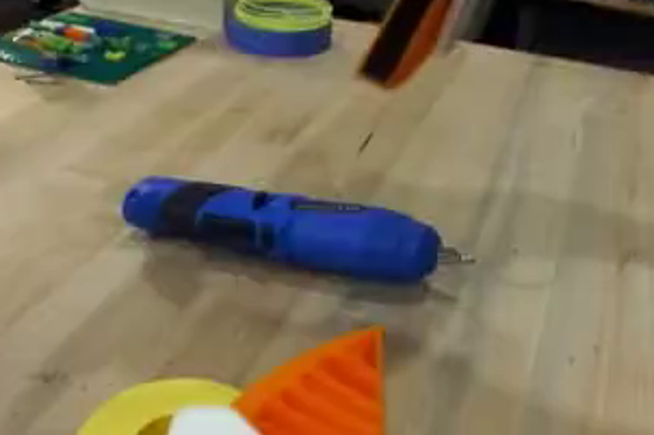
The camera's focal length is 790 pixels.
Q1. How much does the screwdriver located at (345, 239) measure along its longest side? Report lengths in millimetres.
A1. Measured end to end, the screwdriver located at (345, 239) is approximately 231 millimetres.

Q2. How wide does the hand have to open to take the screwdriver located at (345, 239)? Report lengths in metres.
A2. The width of the screwdriver located at (345, 239) is 0.042 metres.

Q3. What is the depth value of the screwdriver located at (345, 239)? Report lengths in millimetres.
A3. From where the picture was taken, the screwdriver located at (345, 239) is about 484 millimetres away.

